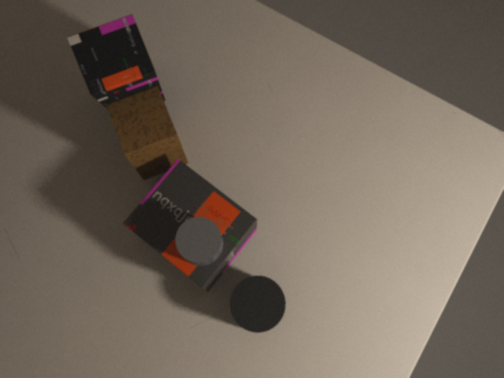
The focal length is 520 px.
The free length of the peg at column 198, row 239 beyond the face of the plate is 0.9 inches.
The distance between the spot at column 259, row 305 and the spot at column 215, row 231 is 2.9 inches.
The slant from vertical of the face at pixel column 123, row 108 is 90 degrees.
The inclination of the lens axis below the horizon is 75 degrees.
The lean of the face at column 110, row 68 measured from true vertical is 74 degrees.
